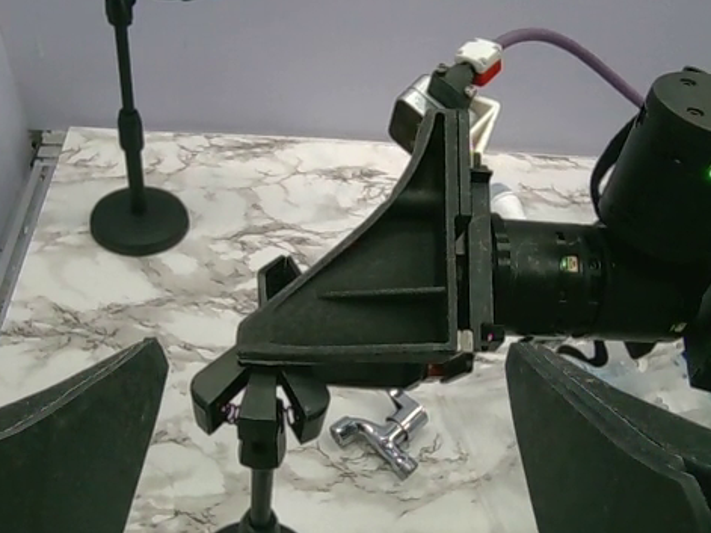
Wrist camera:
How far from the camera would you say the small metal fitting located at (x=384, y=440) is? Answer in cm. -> About 53.2 centimetres from the camera.
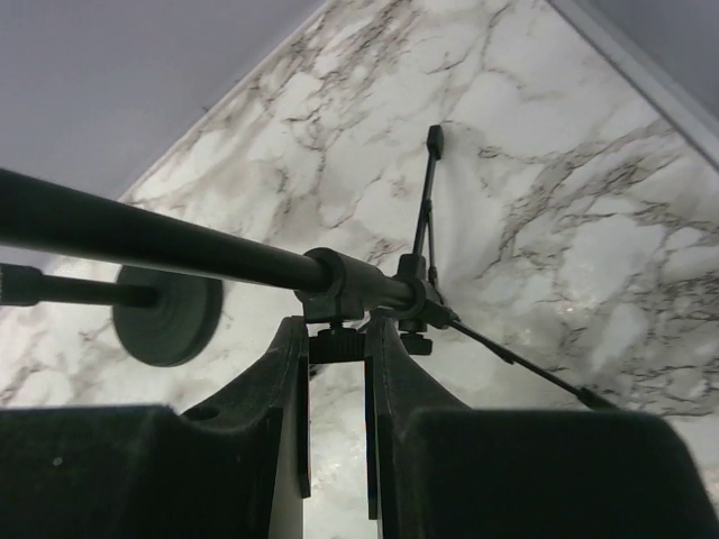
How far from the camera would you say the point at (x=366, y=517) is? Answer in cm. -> About 28.0 centimetres from the camera.
